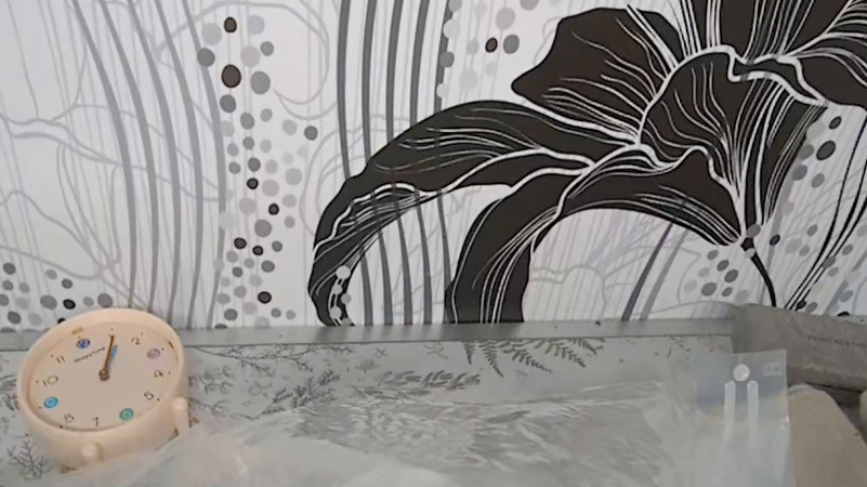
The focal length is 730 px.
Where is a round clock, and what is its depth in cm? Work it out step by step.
Position in the image: (105, 369)
Edges: (18, 406), (184, 363)
Apparent size = √((184 − 18)² + (406 − 363)²) = 171 px
Real size ≈ 12.3 cm
Depth = focal length × real size / apparent size = 730 × 12.3 / 171 = 52.5 cm
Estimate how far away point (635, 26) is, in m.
0.519
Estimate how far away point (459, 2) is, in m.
0.502
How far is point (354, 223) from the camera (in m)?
0.608
